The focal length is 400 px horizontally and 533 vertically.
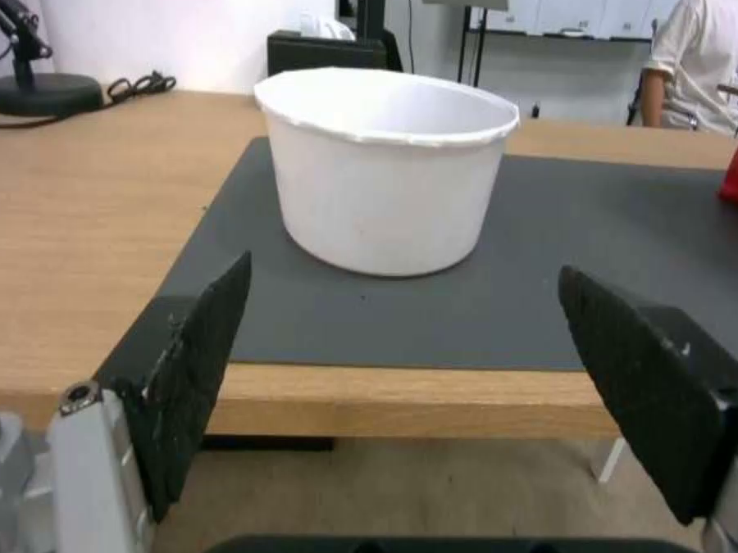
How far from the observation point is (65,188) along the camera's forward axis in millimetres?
426

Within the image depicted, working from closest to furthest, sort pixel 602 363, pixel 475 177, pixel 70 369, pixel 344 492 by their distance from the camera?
pixel 602 363 → pixel 70 369 → pixel 475 177 → pixel 344 492

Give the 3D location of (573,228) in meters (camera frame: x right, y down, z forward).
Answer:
(0.228, -0.040, 0.439)

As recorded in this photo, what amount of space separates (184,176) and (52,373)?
0.26 m

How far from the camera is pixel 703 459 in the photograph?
0.245 ft

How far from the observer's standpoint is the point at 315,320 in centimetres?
29.5

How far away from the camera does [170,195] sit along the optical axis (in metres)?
0.43

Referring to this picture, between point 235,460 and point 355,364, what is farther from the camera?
point 235,460

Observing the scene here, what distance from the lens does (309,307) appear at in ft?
1.00

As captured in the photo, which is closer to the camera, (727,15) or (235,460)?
(235,460)

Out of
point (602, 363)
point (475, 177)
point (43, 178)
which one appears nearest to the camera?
point (602, 363)

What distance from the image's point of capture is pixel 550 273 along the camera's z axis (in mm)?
366

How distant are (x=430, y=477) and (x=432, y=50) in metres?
2.36

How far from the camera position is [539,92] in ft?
9.67

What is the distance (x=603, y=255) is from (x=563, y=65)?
9.769 feet

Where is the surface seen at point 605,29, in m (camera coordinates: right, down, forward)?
(1.602, -1.256, 2.661)

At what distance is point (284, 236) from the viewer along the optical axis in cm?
37.7

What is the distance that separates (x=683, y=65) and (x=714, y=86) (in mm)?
145

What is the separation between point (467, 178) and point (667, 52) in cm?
208.0

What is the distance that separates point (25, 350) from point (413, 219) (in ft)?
0.89

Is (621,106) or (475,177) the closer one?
(475,177)

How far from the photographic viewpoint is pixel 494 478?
3.748ft

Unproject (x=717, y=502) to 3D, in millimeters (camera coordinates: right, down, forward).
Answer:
(67, 33, 76)
